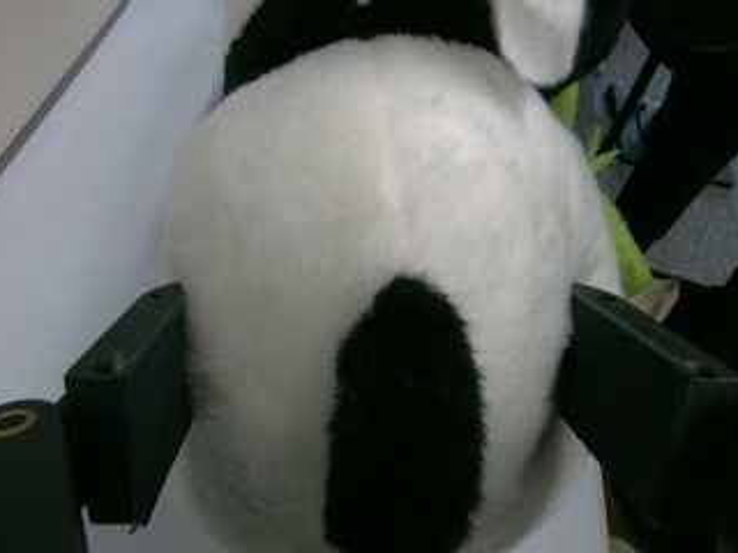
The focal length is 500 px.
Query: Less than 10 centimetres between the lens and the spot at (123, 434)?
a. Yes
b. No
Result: a
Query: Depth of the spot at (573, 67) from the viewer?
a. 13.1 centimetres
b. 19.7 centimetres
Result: a
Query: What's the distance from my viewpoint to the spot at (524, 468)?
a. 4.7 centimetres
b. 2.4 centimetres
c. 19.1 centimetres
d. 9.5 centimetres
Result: d
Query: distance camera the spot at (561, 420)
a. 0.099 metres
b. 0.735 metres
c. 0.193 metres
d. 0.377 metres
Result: a
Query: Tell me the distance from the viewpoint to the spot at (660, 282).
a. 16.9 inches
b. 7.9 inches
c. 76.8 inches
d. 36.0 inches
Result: a
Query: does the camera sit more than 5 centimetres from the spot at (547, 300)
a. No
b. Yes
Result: b
